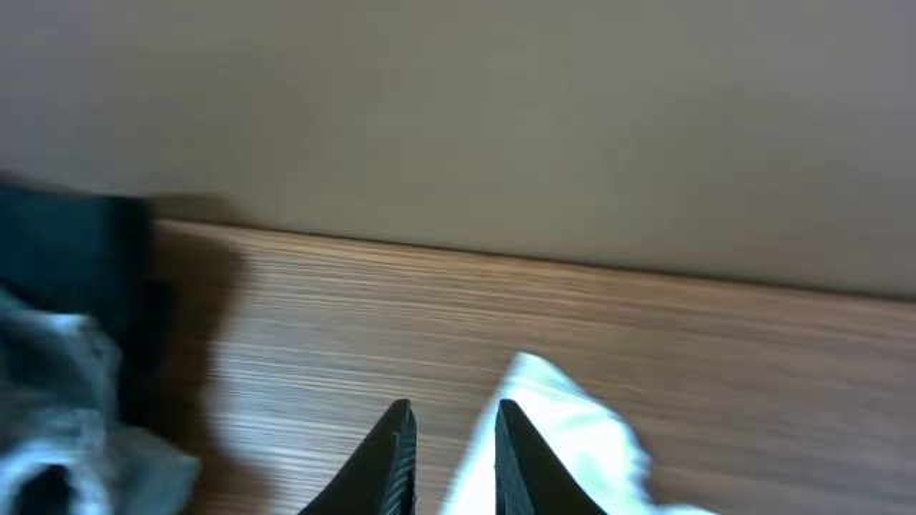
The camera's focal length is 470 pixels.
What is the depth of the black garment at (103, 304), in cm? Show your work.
Real size ≈ 6.4 cm
Endpoints: (29, 304), (173, 304)
Apparent size = 173 - 29 = 144 px
Depth = focal length × real size / apparent size = 470 × 6.4 / 144 = 20.9 cm
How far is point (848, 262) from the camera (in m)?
0.219
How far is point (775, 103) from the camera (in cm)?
15.1
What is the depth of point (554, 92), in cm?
16.1
